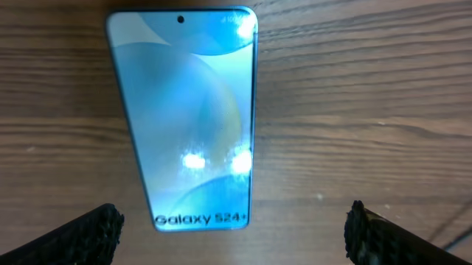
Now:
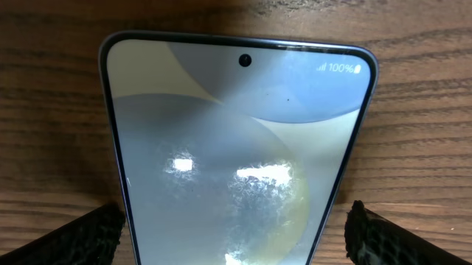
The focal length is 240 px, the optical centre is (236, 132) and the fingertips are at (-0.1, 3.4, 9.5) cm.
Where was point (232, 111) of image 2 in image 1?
[179, 50]
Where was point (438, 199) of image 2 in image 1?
[336, 112]
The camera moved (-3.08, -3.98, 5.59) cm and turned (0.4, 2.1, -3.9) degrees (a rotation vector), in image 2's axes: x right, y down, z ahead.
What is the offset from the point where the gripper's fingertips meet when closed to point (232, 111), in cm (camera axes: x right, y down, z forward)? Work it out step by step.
Match in image 1: (179, 50)
Lens distortion: small
Corrected for the turn = (179, 50) rotated by (-0.4, -2.1, 3.9) degrees = (175, 47)
Disparity in y = 47 - 111 = -64 px
Pixels from centre = 47 - 132 = -85 px
Depth = (focal length · move down - pixels from centre · move ahead) / disparity = (240 · (-3.98) - (-85) · 5.59) / (-64) = (-955.2 - (-475.15)) / (-64) = -480.05 / (-64) = 7.5 cm
Right of the camera = (x - centre x) · depth / focal length = (232 - 236) · 7.5 / 240 = -0.1 cm
Down from the camera = (y - centre y) · depth / focal length = (111 - 132) · 7.5 / 240 = -0.7 cm
From the fingertips = (right, down, depth) - fingertips = (-0.1, -0.7, 7.5) - (-0.1, 3.4, 9.5) = (0.0, -4.1, -2.0) cm
Is that point where the fingertips would close? no
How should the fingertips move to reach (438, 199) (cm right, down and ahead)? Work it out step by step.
Match in image 1: (336, 112)
Lens distortion: small
Corrected for the turn = (336, 112) rotated by (-0.4, -2.1, 3.9) degrees = (327, 120)
Disparity in x = 327 - 438 = -111 px
Pixels from centre = 327 - 236 = 91 px
Depth = (focal length · move right - pixels from centre · move ahead) / disparity = (240 · (-3.08) - 91 · 5.59) / (-111) = (-739.2 - 508.69) / (-111) = -1247.89 / (-111) = 11.2 cm
Right of the camera = (x - centre x) · depth / focal length = (438 - 236) · 11.2 / 240 = 9.4 cm
Down from the camera = (y - centre y) · depth / focal length = (199 - 132) · 11.2 / 240 = 3.1 cm
From the fingertips = (right, down, depth) - fingertips = (9.4, 3.1, 11.2) - (-0.1, 3.4, 9.5) = (9.5, -0.3, 1.7) cm
Is that point where the fingertips would close? no
